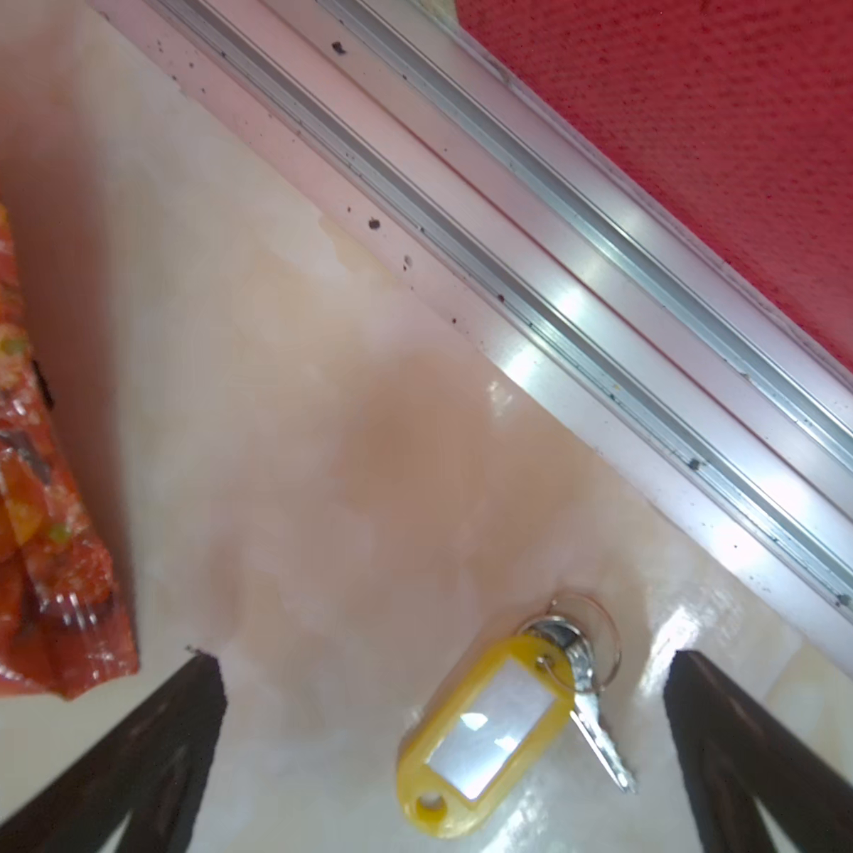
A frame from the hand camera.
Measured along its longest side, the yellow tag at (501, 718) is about 50 millimetres.
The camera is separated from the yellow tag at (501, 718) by 106 millimetres.
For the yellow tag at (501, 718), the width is 23 millimetres.
